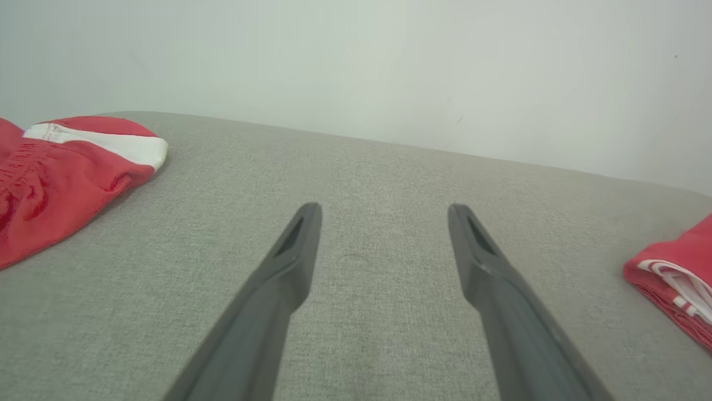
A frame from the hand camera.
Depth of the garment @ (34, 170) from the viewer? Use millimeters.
233 millimeters from the camera.
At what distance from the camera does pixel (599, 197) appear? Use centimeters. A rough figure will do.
Somewhere near 38 centimeters.
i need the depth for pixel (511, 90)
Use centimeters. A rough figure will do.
About 58 centimeters.
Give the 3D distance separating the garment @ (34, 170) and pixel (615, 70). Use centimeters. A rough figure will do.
Best guess: 83 centimeters.
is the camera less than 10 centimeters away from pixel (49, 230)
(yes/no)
No
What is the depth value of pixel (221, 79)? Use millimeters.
It's 567 millimeters away.
